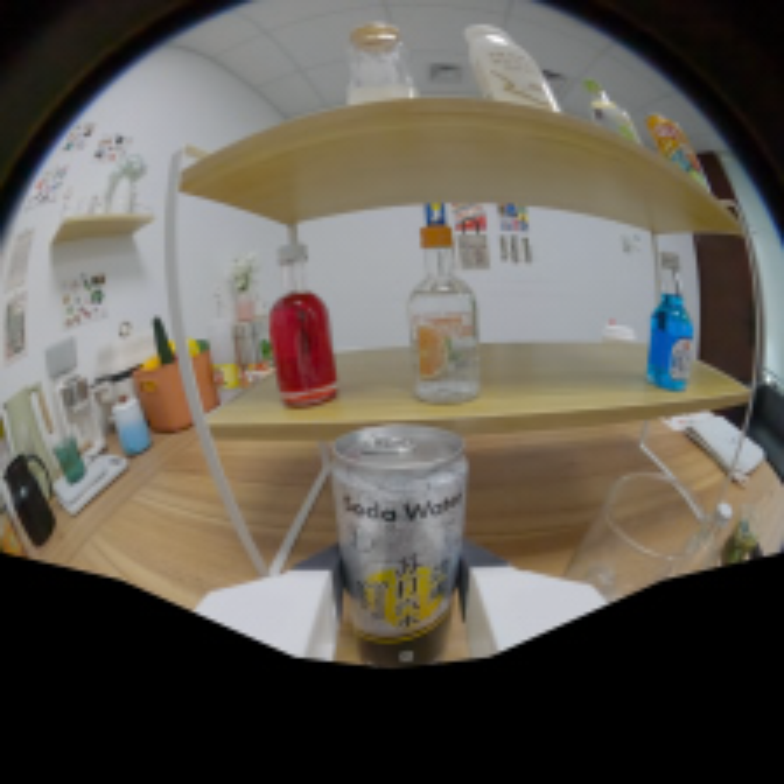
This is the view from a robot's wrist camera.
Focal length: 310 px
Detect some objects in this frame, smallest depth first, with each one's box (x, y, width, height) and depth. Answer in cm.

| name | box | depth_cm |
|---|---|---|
| clear glass bottle | [410, 224, 70, 178] | 15.0 |
| wooden two-tier shelf | [182, 98, 567, 343] | 15.4 |
| red glass bottle | [270, 245, 66, 161] | 16.5 |
| orange basket | [133, 350, 87, 84] | 51.2 |

